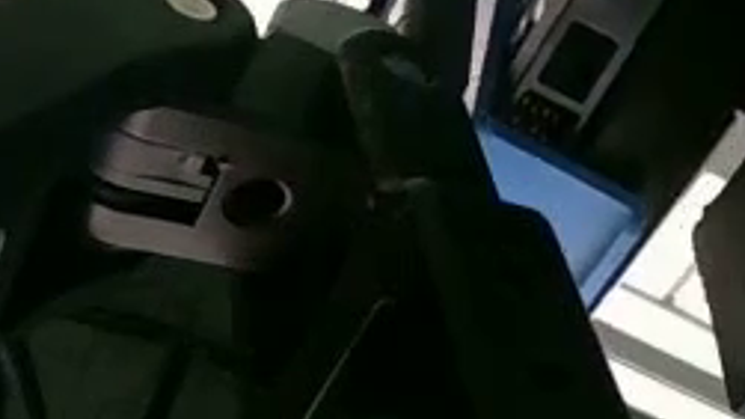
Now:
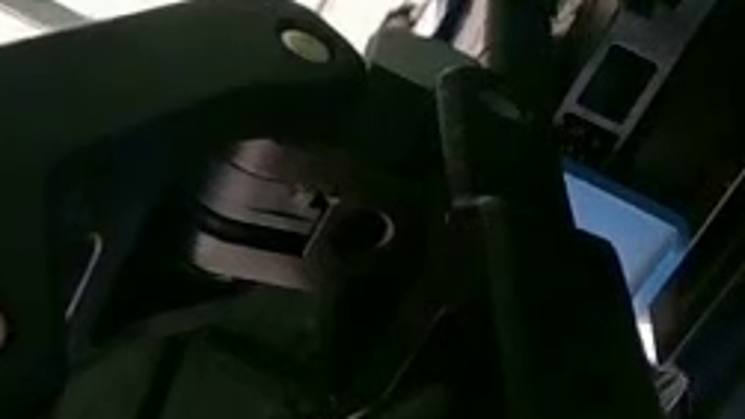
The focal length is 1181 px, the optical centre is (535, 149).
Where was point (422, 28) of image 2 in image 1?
hidden
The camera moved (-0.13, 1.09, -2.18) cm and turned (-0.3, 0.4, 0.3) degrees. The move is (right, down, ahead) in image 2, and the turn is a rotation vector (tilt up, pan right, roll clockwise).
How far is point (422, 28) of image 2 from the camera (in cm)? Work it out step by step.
Same point in image 1: hidden, so can't triangulate
Estimated depth ~ 31.2 cm
